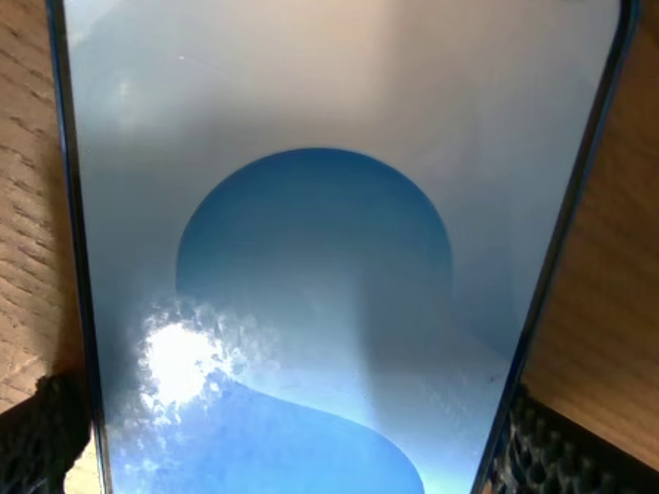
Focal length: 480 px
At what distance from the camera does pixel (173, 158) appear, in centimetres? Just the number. 7.4
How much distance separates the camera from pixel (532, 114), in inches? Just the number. 3.0
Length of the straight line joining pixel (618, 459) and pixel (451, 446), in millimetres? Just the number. 35
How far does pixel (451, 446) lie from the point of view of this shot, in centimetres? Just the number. 10.1
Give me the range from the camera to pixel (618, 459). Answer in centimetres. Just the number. 7.2
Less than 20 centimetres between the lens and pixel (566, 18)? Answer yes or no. yes
